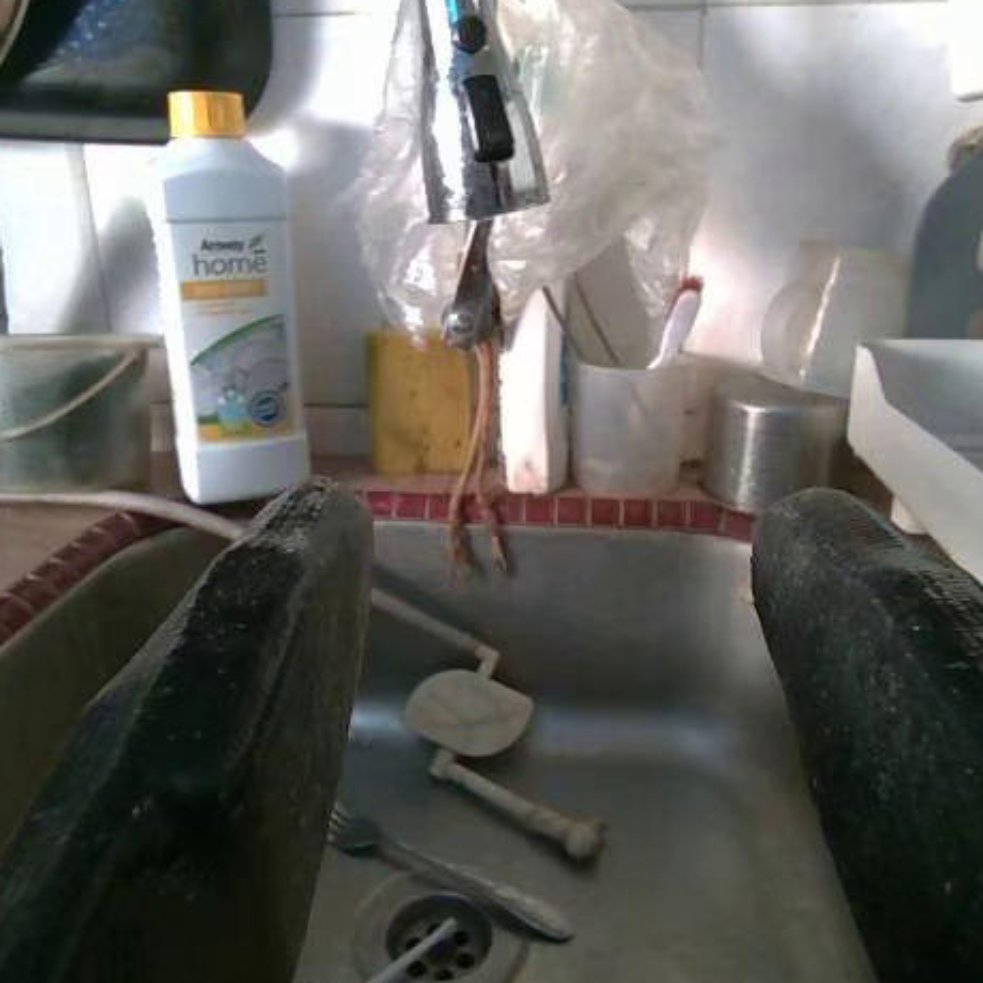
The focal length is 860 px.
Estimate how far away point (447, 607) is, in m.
0.536
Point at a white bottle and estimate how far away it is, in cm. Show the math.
Location: (219, 197)
Edges: (209, 92), (242, 499)
Apparent span = sqrt((242 - 209)^2 + (499 - 92)^2) = 408 px
Actual span ≈ 23.0 cm
Depth = focal length * actual span / apparent span = 860 * 23.0 / 408 = 48.5 cm
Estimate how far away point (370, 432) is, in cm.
57.0
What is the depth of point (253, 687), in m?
0.062
